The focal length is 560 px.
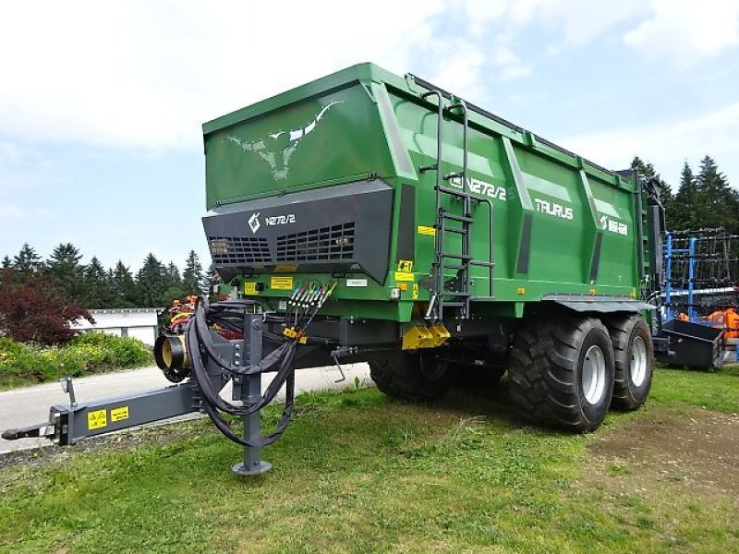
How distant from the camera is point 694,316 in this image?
44.3 feet

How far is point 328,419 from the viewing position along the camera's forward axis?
6.16 m

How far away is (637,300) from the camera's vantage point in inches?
316

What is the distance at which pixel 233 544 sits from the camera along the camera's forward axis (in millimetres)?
3252

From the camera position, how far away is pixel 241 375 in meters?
4.09

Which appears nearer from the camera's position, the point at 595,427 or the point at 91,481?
the point at 91,481

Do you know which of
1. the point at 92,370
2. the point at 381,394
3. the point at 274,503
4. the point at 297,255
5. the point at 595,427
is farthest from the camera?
the point at 92,370

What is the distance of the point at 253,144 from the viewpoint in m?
5.18

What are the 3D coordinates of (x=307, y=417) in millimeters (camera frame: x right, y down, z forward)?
(-700, 1581, 6340)

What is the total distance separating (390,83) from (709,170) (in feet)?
217

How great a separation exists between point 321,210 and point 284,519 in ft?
7.32

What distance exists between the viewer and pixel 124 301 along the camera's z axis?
6059cm

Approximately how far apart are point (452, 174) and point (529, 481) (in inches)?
97.9

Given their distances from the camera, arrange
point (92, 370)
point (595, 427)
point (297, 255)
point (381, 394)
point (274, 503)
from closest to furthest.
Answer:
point (274, 503), point (297, 255), point (595, 427), point (381, 394), point (92, 370)

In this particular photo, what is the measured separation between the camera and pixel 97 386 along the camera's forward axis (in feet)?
31.3

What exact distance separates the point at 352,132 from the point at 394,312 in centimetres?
142

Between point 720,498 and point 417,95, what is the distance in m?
3.78

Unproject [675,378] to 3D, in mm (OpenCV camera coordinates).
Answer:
(5200, 1718, 9594)

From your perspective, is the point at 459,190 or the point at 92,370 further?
the point at 92,370

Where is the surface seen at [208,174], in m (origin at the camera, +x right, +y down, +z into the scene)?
(-1.62, -1.03, 5.68)

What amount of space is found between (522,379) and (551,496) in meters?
1.85

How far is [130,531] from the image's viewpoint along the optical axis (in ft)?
11.2

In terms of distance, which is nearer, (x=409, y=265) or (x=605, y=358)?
(x=409, y=265)
